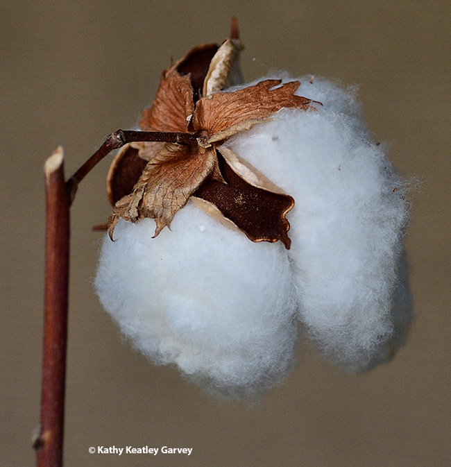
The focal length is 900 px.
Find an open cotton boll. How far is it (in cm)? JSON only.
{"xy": [339, 224], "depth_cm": 20.8}
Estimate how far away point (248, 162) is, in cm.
21.0
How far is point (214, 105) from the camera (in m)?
0.217
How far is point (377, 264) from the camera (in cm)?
21.5
